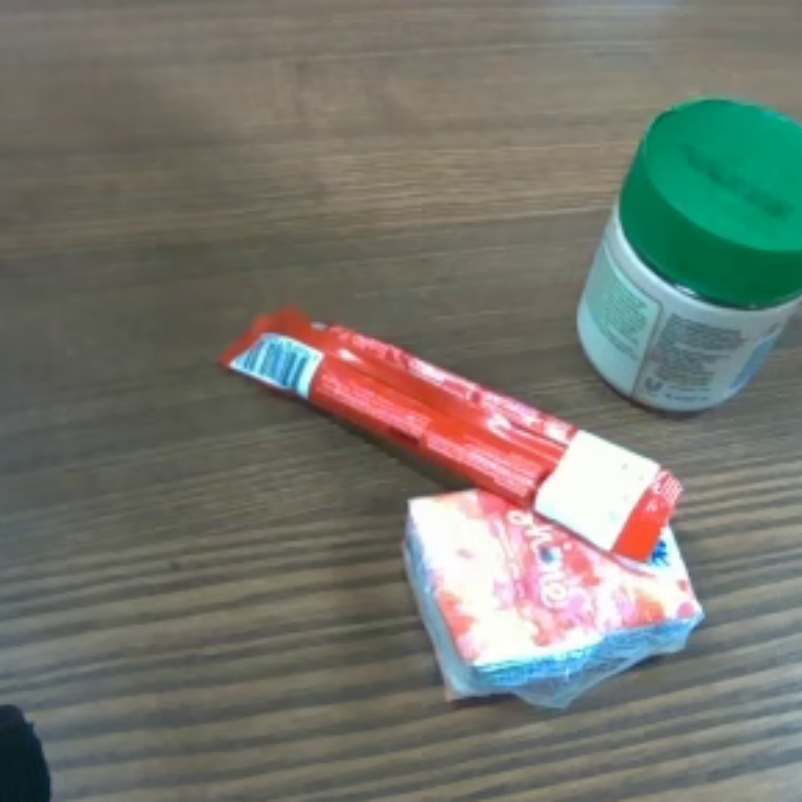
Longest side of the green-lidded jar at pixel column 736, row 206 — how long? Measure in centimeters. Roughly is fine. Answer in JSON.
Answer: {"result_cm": 10}
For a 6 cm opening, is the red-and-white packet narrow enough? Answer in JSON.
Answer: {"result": true}
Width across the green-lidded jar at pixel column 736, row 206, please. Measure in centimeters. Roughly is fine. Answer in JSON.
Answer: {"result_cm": 6}
